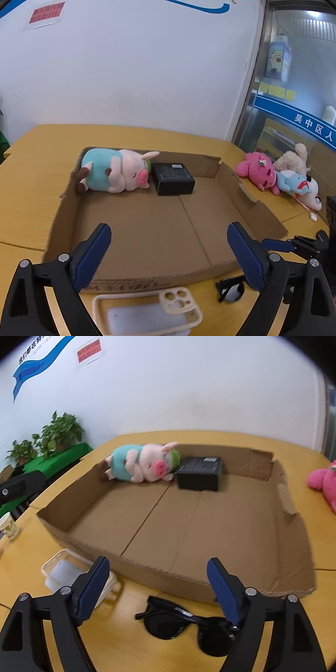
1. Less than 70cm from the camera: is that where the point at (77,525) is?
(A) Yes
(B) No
A
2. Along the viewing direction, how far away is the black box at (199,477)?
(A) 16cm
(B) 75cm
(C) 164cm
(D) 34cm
D
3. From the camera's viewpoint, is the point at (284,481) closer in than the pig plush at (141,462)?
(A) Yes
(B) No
A
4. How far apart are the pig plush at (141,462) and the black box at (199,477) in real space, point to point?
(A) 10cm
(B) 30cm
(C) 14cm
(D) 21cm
C
